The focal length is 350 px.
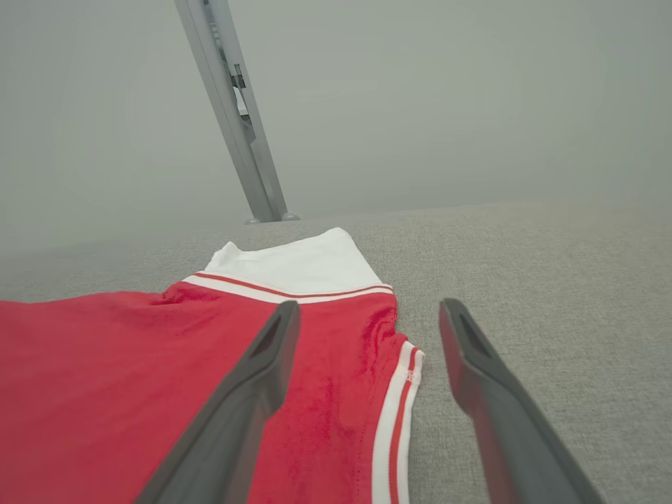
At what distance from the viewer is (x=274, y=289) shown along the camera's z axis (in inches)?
10.38

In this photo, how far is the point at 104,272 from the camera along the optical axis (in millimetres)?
348

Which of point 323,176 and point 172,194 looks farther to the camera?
point 172,194

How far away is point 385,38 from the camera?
524 mm

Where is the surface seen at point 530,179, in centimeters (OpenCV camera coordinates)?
(34.3, -12.8, 58.9)

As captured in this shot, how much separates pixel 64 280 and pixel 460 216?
39.4 centimetres

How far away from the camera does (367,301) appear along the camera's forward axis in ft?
0.75

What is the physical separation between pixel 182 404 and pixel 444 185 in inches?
22.06

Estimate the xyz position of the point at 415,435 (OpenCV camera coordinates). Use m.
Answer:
(0.037, 0.086, 0.152)

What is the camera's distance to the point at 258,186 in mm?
694

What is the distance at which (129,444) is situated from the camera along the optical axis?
6.86 inches

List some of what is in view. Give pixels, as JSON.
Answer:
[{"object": "striped collar band", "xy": [394, 428]}]

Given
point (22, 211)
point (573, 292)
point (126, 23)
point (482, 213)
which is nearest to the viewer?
point (573, 292)

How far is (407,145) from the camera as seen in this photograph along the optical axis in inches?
23.69

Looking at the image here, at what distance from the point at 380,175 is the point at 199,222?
1.278 ft

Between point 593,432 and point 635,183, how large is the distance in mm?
613

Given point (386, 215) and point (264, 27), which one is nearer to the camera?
point (386, 215)

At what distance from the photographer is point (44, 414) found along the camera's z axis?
7.92 inches
